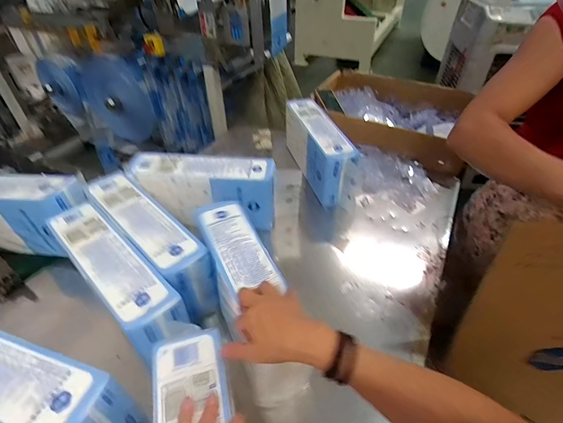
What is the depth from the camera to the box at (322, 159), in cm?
93.9
